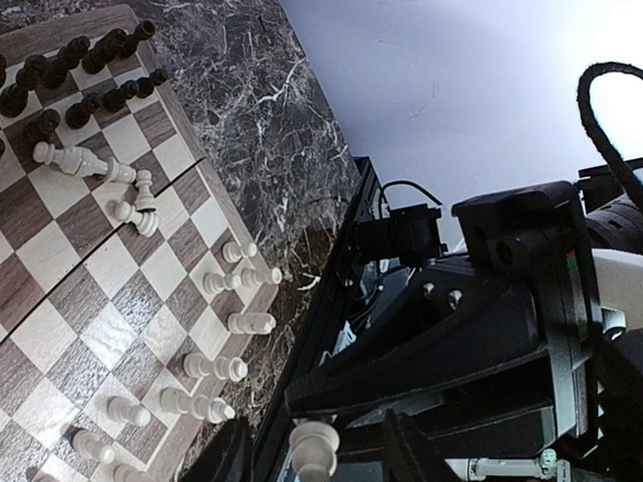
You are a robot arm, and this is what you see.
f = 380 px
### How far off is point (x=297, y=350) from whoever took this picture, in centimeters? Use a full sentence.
In camera coordinates, point (x=297, y=350) has a depth of 41.2 centimeters.

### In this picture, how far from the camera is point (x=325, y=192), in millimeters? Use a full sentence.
Point (x=325, y=192) lies at roughly 536 millimeters from the camera.

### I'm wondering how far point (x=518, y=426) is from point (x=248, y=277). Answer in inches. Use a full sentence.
Measured point to point, point (x=248, y=277) and point (x=518, y=426) are 9.7 inches apart.

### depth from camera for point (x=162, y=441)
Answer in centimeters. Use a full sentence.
The distance between the lens and point (x=162, y=441) is 20.8 centimeters.

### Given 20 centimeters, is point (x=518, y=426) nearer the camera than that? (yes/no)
yes

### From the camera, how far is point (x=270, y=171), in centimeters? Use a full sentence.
Along the camera's viewing axis, point (x=270, y=171) is 42.0 centimeters out.

